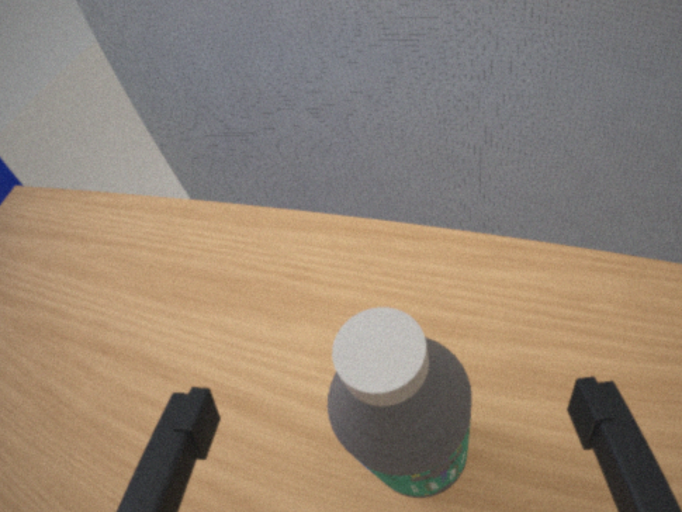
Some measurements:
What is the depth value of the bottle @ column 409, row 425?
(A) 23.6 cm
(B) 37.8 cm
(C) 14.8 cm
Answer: C
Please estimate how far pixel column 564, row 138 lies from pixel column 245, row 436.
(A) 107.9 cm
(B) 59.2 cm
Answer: B
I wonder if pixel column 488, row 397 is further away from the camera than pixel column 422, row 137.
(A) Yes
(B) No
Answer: B
